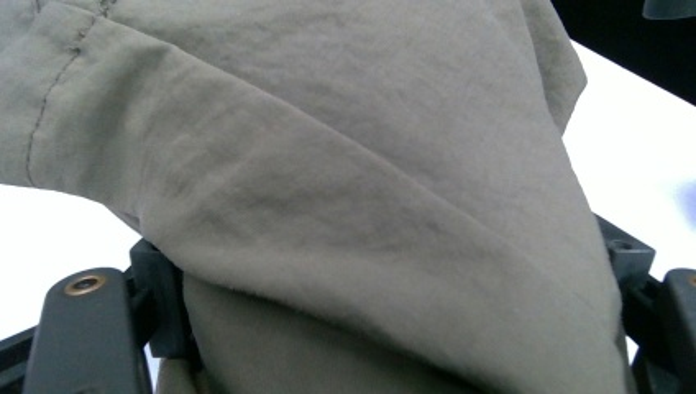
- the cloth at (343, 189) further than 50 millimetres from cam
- yes
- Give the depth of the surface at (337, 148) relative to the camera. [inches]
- 2.5 inches
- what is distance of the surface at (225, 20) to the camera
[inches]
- 2.9 inches
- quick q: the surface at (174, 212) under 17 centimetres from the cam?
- yes
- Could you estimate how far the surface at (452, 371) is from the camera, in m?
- 0.055 metres
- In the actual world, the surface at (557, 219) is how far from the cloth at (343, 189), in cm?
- 4.1 centimetres
